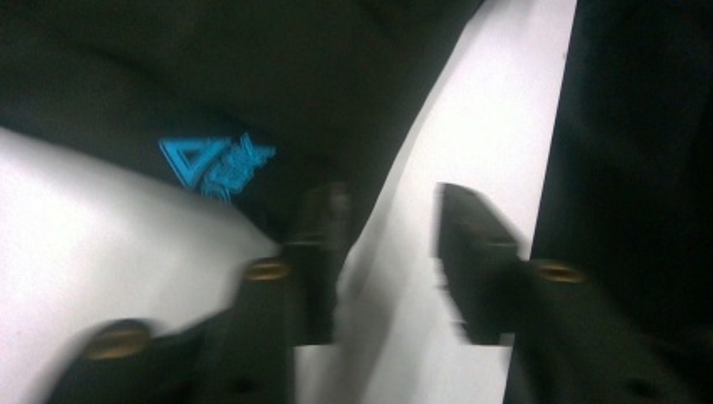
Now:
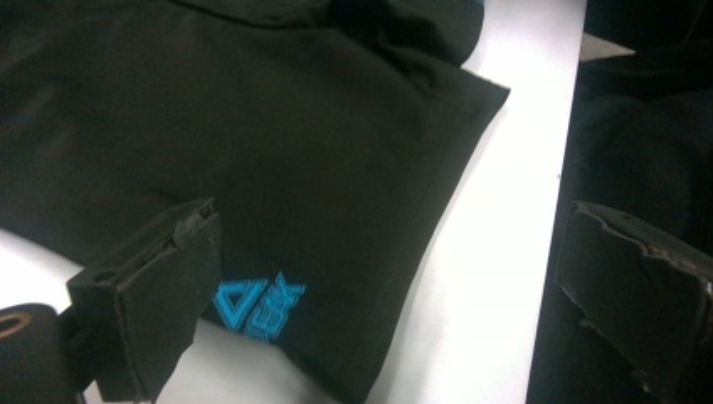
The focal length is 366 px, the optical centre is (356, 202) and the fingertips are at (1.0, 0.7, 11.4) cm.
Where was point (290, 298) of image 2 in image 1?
[256, 158]
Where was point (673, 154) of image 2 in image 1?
[697, 23]
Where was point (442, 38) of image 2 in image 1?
out of view
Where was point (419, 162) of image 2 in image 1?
[406, 32]
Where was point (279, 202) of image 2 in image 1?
[245, 66]
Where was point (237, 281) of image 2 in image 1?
[193, 139]
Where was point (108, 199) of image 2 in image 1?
[37, 54]
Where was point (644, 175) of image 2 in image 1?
[662, 51]
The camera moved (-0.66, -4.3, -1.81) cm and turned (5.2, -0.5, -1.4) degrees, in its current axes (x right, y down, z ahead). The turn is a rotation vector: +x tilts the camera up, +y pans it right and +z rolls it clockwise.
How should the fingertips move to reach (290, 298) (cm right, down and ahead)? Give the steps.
Match in image 1: (256, 158)
Lens distortion: small
With the camera's turn undone = (256, 158) rotated by (-5.2, 0.5, 1.4) degrees = (261, 189)
Parallax in y = 189 - 298 = -109 px
Pixels from centre = 189 - 202 = -13 px
Depth = (focal length * move down - pixels from centre * move ahead) / parallax = (366 * (-4.3) - (-13) * (-1.81)) / (-109) = (-1573.8 - 23.53) / (-109) = -1597.33 / (-109) = 14.7 cm
Right of the camera = (x - centre x) * depth / focal length = (290 - 356) * 14.7 / 366 = -2.7 cm
Down from the camera = (y - centre y) * depth / focal length = (298 - 202) * 14.7 / 366 = 3.9 cm
From the fingertips = (right, down, depth) - fingertips = (-2.7, 3.9, 14.7) - (1.0, 0.7, 11.4) = (-3.7, 3.2, 3.3) cm
Is that point where the fingertips would close? no
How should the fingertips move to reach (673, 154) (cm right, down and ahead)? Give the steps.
Match in image 1: (697, 23)
Lens distortion: small
With the camera's turn undone = (697, 23) rotated by (-5.2, 0.5, 1.4) degrees = (694, 69)
Parallax in y = 69 - 154 = -85 px
Pixels from centre = 69 - 202 = -133 px
Depth = (focal length * move down - pixels from centre * move ahead) / parallax = (366 * (-4.3) - (-133) * (-1.81)) / (-85) = (-1573.8 - 240.73) / (-85) = -1814.53 / (-85) = 21.3 cm
Right of the camera ≈ 18.6 cm
Down from the camera ≈ -2.8 cm
From the fingertips = (right, down, depth) - fingertips = (18.6, -2.8, 21.3) - (1.0, 0.7, 11.4) = (17.6, -3.5, 9.9) cm
Is that point where the fingertips would close? no
